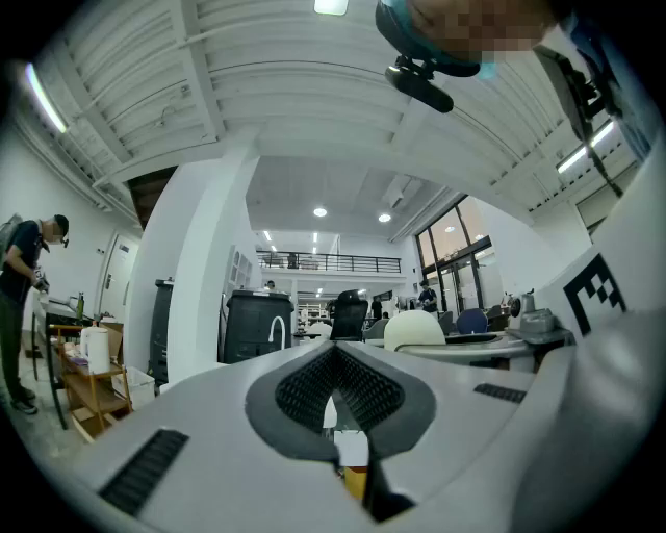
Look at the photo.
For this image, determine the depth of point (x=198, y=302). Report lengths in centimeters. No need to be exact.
about 67 centimeters
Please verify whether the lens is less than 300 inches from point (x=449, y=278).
yes
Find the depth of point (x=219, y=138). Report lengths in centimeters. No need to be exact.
about 108 centimeters
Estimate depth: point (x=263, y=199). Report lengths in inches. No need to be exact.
about 219 inches
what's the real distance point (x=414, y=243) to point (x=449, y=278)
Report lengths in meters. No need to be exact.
about 2.35 meters
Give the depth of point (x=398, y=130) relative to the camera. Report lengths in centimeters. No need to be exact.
about 124 centimeters
